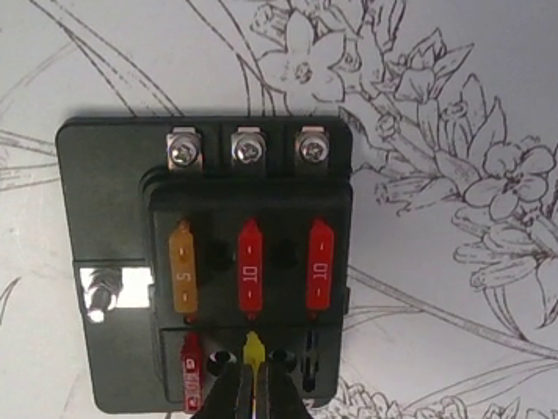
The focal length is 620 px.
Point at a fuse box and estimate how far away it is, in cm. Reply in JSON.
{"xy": [209, 223], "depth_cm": 13.9}
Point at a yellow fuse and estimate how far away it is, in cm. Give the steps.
Location: (181, 242)
Opposite edges: (180, 222), (185, 313)
Size in the image = √((185 - 180)² + (313 - 222)²) = 91 px
True size ≈ 2.1 cm
Depth = focal length · true size / size in the image = 620 · 2.1 / 91 = 14.3 cm
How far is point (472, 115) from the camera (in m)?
0.15
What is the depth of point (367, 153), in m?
0.15
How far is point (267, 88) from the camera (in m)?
0.15
